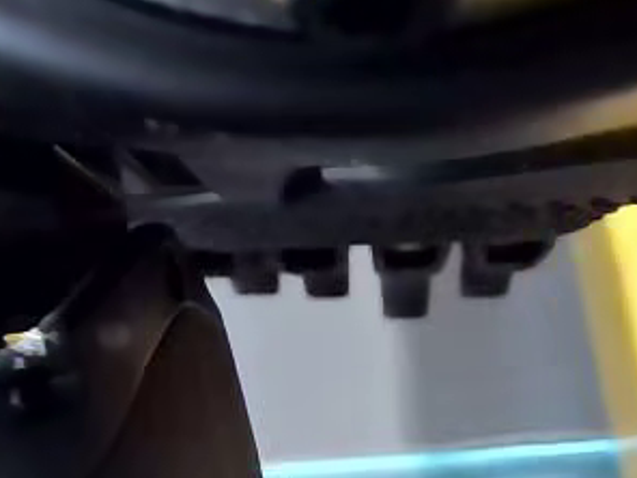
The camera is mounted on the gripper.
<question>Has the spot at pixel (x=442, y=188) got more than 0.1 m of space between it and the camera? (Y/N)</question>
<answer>N</answer>
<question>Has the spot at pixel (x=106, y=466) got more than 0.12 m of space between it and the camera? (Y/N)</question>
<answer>N</answer>
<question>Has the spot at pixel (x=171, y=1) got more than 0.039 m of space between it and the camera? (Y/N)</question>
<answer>Y</answer>
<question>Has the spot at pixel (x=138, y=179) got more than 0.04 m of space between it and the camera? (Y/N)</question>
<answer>Y</answer>
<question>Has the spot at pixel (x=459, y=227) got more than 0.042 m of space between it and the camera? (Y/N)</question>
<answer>Y</answer>
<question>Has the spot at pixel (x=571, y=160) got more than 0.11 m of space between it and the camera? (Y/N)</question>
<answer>N</answer>
